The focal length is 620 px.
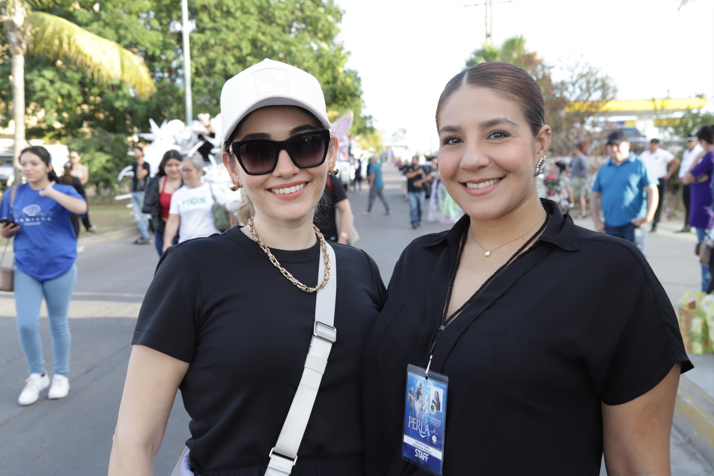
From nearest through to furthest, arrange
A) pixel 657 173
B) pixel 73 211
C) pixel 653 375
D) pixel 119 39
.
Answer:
pixel 653 375 < pixel 73 211 < pixel 657 173 < pixel 119 39

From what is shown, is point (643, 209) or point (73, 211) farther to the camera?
point (643, 209)

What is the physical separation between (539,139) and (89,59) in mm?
13975

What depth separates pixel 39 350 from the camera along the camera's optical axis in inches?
206

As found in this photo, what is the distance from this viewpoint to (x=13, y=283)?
518cm

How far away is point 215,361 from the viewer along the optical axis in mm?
1753

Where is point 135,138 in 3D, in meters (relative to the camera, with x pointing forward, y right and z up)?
(24.31, -8.73, 3.92)

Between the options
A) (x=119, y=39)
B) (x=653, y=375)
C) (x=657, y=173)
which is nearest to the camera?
(x=653, y=375)

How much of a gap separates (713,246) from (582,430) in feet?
15.3

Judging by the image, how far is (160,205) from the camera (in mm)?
7441

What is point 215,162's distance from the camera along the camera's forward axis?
88.7 inches

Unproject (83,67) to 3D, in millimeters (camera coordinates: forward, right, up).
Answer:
(18328, -8128, 5062)

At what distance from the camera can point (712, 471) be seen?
3.81 meters

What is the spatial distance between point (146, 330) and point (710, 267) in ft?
18.0

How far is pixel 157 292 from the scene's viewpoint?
177cm

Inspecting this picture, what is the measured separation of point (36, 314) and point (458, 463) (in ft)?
15.1

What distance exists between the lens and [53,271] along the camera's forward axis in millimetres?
5207

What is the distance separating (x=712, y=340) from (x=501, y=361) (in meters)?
4.70

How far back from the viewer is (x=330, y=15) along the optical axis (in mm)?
26781

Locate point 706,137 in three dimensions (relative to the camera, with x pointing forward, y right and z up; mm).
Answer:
(8297, 4691, 1347)

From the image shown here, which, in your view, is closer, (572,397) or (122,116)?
(572,397)

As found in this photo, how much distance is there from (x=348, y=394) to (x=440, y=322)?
371 millimetres

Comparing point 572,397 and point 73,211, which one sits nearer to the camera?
point 572,397
